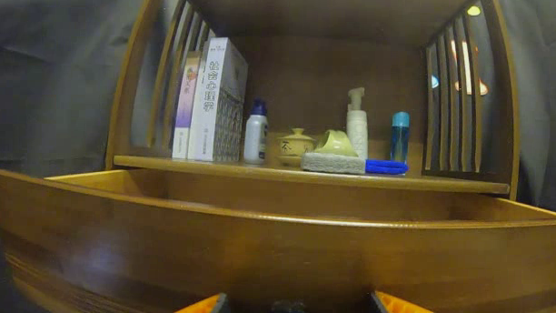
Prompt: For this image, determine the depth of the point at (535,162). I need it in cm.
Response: Approx. 79.5 cm

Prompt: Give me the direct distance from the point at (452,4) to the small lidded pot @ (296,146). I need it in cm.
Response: Approx. 43.8 cm

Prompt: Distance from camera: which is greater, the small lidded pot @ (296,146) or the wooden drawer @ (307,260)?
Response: The small lidded pot

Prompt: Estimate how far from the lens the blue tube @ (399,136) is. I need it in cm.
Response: Approx. 55.5 cm

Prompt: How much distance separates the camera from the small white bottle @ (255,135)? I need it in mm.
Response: Approx. 546 mm

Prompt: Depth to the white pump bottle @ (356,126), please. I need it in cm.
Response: Approx. 57.8 cm

